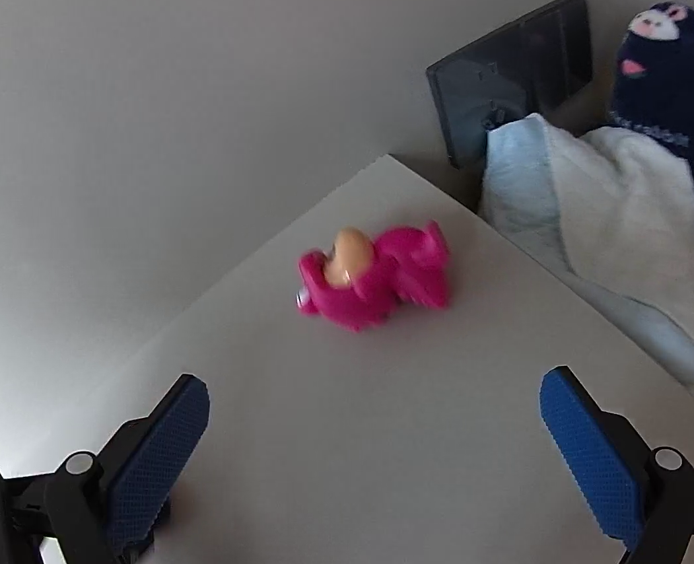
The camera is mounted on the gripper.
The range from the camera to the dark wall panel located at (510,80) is 24.4 centimetres.
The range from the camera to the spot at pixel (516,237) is 25.5 centimetres.
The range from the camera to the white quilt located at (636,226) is 20.5 centimetres.
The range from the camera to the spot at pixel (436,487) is 13.9 centimetres.
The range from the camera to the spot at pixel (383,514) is 14.0 centimetres.
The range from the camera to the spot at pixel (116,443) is 7.6 centimetres.
